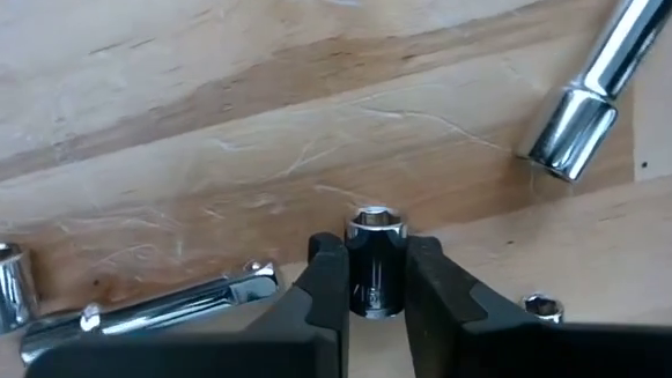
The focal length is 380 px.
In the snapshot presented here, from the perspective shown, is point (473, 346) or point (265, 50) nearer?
point (473, 346)

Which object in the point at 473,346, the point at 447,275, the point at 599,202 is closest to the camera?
the point at 473,346

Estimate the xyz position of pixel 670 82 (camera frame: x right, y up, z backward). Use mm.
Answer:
(82, 26, -91)

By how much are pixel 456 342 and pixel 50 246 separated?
10.3cm

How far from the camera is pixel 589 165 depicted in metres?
0.096

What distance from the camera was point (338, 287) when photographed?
0.072 m

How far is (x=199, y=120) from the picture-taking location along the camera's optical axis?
90 millimetres

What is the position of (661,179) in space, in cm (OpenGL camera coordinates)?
(8.6, 0.2, -9.7)

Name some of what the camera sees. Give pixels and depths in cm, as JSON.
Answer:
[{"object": "short bar", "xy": [152, 316], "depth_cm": 9.7}, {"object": "small dark socket", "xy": [376, 257], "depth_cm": 9.3}, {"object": "shaft", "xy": [574, 131], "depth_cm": 8.8}]

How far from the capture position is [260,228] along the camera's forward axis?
0.322ft

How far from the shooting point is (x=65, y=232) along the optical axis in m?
0.097

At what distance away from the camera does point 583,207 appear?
0.098 metres

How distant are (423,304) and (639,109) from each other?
0.075 metres

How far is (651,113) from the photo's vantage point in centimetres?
9.3

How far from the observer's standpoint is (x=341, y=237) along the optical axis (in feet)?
0.326

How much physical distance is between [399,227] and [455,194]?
0.017 meters

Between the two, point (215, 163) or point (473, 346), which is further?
point (215, 163)

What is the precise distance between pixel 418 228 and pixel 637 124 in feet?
0.201
